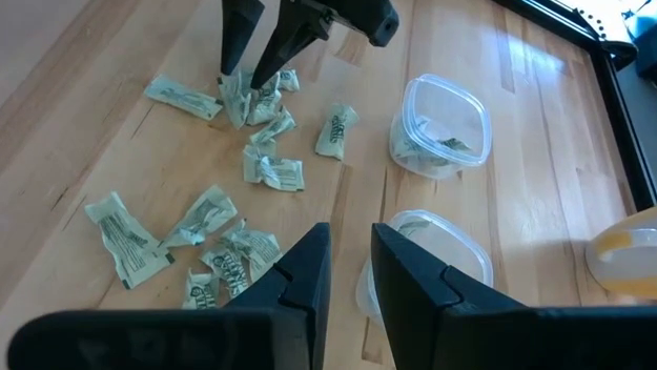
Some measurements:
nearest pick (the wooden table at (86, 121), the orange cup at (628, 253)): The wooden table
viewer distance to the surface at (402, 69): 39.9 centimetres
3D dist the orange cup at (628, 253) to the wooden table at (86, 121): 47.2 centimetres
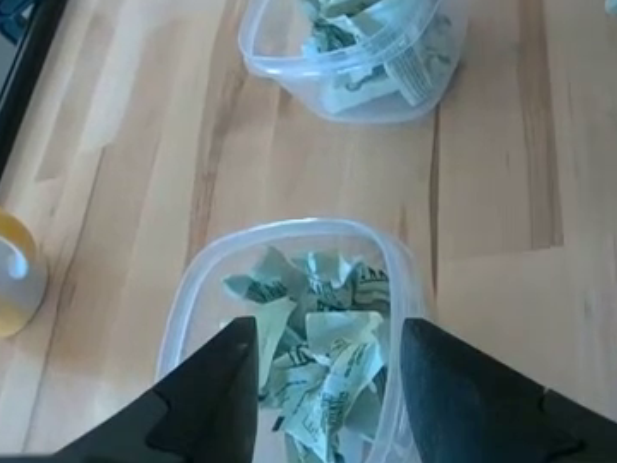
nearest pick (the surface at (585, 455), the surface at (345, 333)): The surface at (585, 455)
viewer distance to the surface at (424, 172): 22.0 centimetres
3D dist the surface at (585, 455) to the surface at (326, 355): 9.3 centimetres
